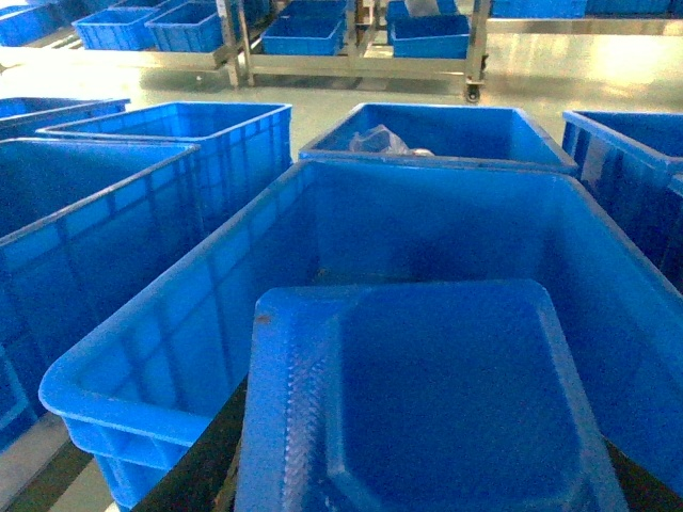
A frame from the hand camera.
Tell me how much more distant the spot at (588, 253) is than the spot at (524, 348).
30.8 centimeters
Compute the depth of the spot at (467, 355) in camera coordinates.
6.4 centimeters
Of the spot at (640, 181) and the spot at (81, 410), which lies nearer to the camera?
the spot at (81, 410)
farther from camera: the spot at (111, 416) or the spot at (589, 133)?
the spot at (589, 133)
